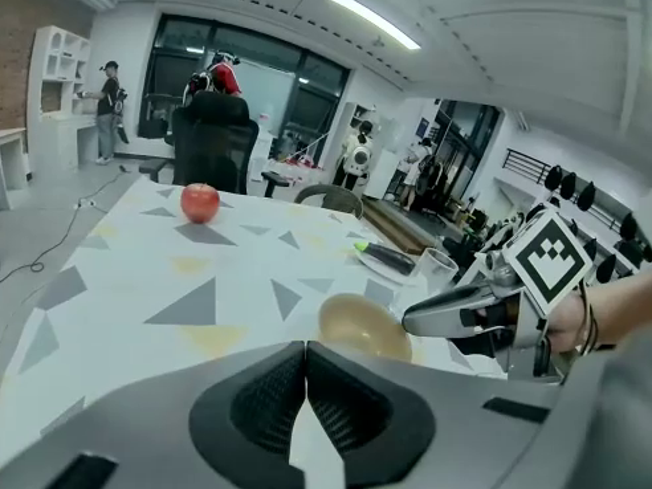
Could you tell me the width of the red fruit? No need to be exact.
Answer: 3 inches
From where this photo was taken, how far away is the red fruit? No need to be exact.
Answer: 14 inches
